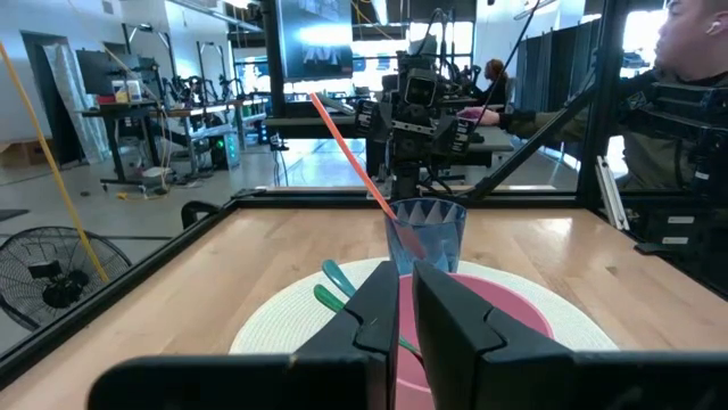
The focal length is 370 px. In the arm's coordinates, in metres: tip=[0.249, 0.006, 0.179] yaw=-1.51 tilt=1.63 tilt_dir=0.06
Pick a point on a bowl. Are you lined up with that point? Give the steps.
Bowl: at (413, 388)
Where the gripper would land, going straight down: below the picture
Offset right in the picture ≈ 0.014 m
Offset up in the picture ≈ 0.075 m
Picture right, in the arm's axes = (cos(yaw), sin(yaw)) = (cos(-1.51), sin(-1.51)) = (0.061, -0.998)
Picture up, in the arm's axes = (-sin(yaw), cos(yaw)) = (0.998, 0.061)
Move = offset right × picture right + offset up × picture up = 0.014 × (0.061, -0.998) + 0.075 × (0.998, 0.061) = (0.076, -0.009) m
Target = tip + move = (0.249, 0.006) + (0.076, -0.009) = (0.325, -0.003) m
Length of the move = √(0.076² + (-0.009)²) = 0.077 m
Lined up (within 0.02 m)? 0.077 ≥ 0.02, so no
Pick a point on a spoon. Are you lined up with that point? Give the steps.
Spoon: at (324, 296)
Where the gripper would land, going straight down: below the picture
Offset right in the picture ≈ -0.044 m
Offset up in the picture ≈ 0.148 m
Picture right, in the arm's axes = (cos(yaw), sin(yaw)) = (cos(-1.51), sin(-1.51)) = (0.061, -0.998)
Picture up, in the arm's axes = (-sin(yaw), cos(yaw)) = (0.998, 0.061)
Move = offset right × picture right + offset up × picture up = -0.044 × (0.061, -0.998) + 0.148 × (0.998, 0.061) = (0.145, 0.053) m
Target = tip + move = (0.249, 0.006) + (0.145, 0.053) = (0.394, 0.059) m
Length of the move = √(0.145² + 0.053²) = 0.154 m
Lined up (within 0.02 m)? 0.154 ≥ 0.02, so no
